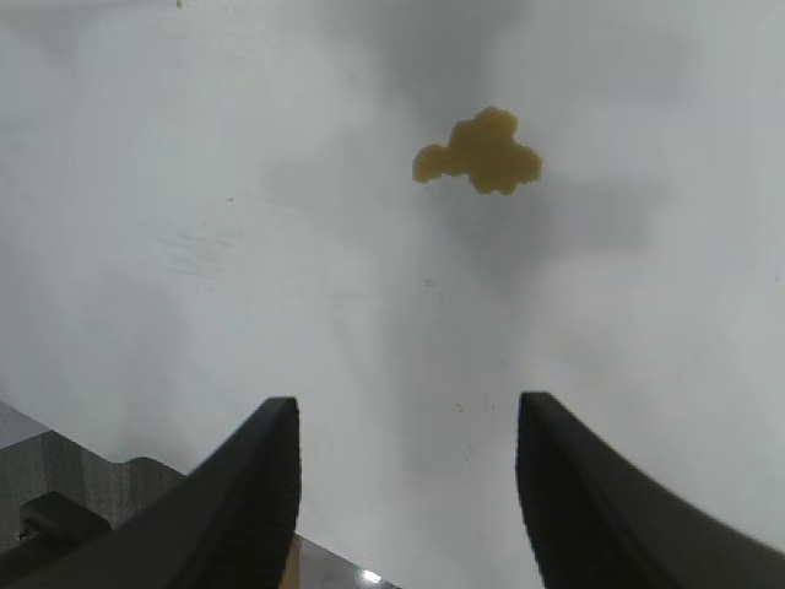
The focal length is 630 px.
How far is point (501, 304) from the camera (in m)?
0.304
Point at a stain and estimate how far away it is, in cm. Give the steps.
Pixel: (483, 152)
Endpoints: (455, 126), (490, 192)
Size in the image = sqrt((490 - 455)**2 + (192 - 126)**2) = 75 px
Physical size ~ 3.7 cm
Depth = focal length * physical size / size in the image = 630 * 3.7 / 75 = 31.1 cm
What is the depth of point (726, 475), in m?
0.263
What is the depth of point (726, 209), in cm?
25.3
